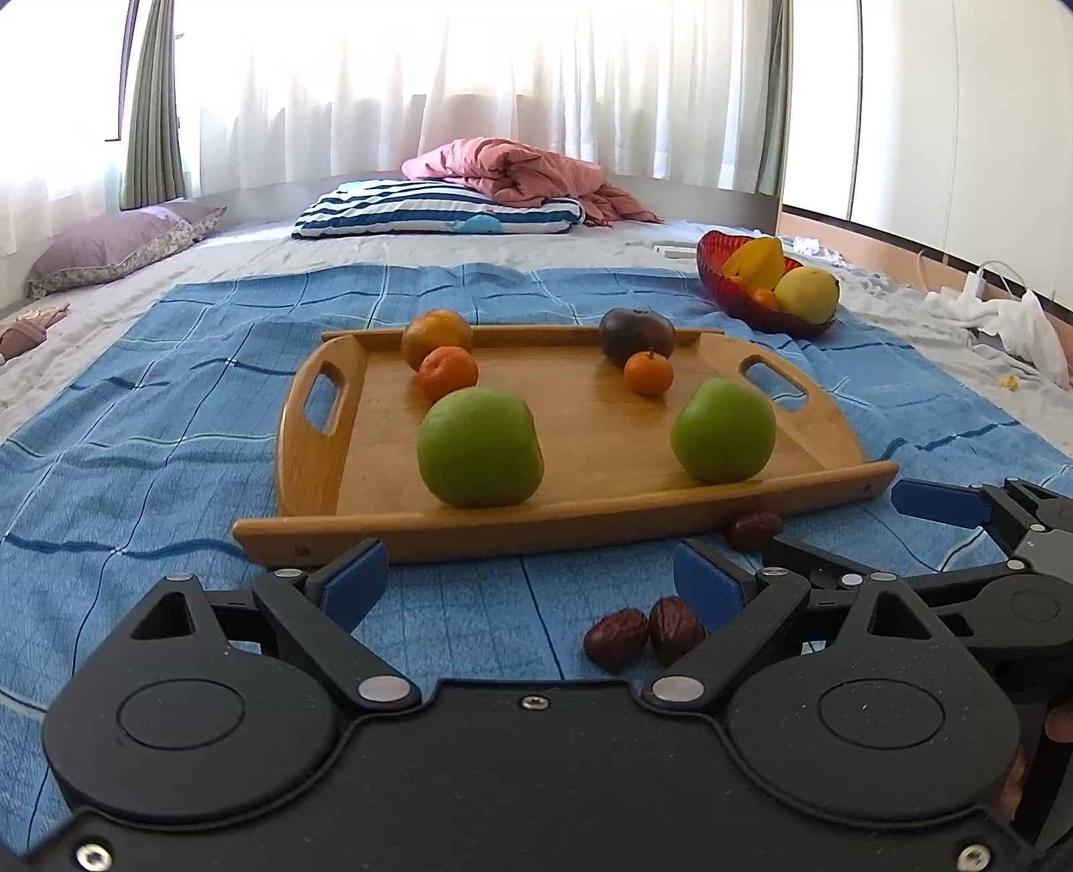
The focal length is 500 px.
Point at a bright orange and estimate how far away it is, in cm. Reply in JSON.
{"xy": [448, 367], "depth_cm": 31.8}
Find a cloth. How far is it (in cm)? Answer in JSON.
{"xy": [516, 174], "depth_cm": 110.4}
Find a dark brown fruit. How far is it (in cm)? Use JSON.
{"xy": [616, 637], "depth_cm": 16.8}
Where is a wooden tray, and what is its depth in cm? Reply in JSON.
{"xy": [348, 482], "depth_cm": 25.5}
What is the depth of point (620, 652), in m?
0.166
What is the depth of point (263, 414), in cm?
31.8
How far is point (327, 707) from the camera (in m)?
0.053
